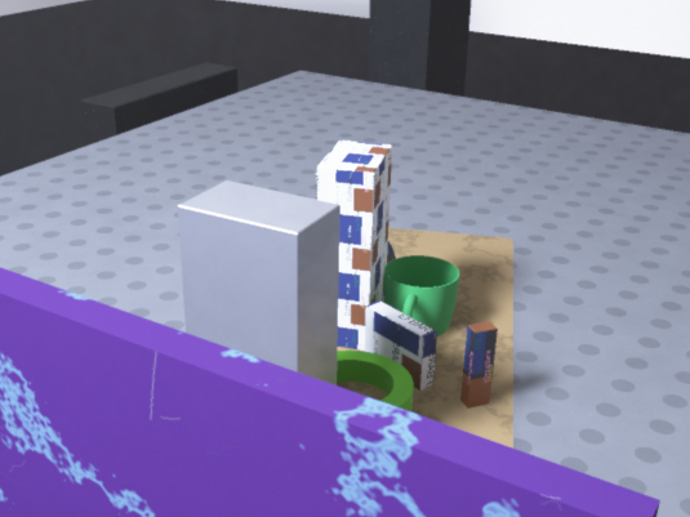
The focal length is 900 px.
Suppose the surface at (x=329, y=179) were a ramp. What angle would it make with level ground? approximately 90 deg
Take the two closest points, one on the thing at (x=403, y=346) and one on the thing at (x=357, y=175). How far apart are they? approximately 0.3 inches
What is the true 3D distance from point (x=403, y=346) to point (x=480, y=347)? approximately 3.2 inches
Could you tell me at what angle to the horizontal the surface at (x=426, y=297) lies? approximately 89 deg
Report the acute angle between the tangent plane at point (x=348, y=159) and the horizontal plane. approximately 0 deg
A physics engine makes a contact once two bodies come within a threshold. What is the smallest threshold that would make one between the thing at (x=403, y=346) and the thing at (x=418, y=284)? approximately 0.5 inches
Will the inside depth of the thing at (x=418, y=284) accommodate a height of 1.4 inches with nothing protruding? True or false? true
